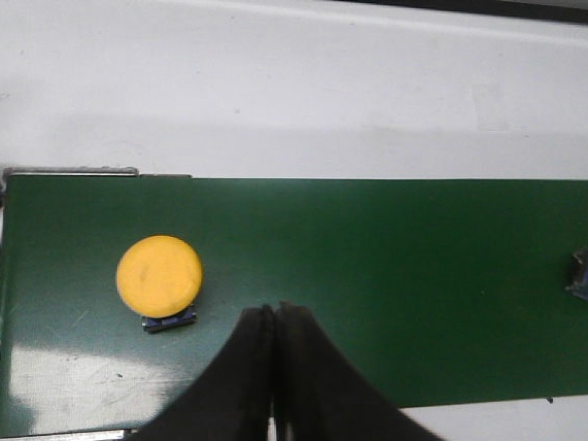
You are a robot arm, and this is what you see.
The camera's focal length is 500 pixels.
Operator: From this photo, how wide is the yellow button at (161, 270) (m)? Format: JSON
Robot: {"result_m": 0.043}
